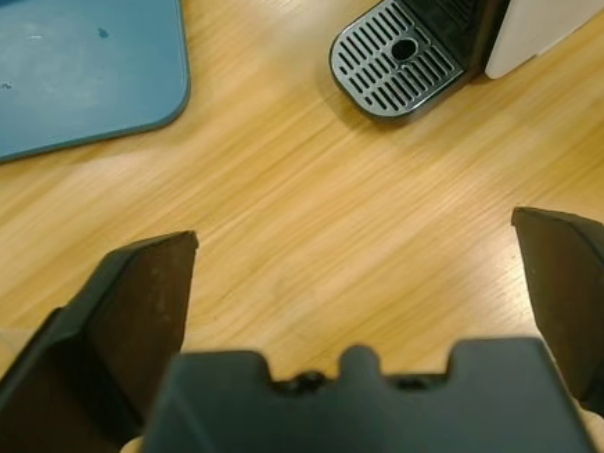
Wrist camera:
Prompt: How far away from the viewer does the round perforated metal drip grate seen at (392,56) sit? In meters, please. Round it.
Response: Approximately 0.31 meters

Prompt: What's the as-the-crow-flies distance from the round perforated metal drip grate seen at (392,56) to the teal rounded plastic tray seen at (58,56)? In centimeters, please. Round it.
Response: Approximately 28 centimeters

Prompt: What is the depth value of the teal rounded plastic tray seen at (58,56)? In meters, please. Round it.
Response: Approximately 0.39 meters

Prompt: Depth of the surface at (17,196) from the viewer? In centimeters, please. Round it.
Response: Approximately 37 centimeters

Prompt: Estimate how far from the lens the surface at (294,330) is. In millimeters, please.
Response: Approximately 296 millimeters

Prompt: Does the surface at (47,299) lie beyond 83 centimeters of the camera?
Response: No

